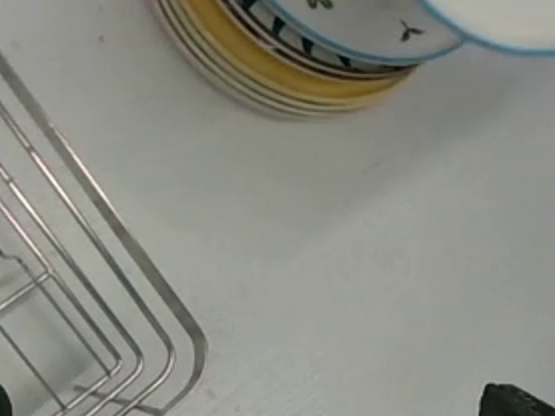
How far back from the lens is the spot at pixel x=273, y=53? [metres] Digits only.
0.47
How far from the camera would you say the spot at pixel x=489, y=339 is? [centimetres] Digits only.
56
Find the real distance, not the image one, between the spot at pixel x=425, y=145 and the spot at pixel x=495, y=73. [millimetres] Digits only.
99
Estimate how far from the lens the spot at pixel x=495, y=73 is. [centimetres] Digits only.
63
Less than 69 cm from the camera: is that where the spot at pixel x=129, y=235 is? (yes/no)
yes
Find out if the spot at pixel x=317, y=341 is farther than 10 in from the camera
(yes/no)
yes
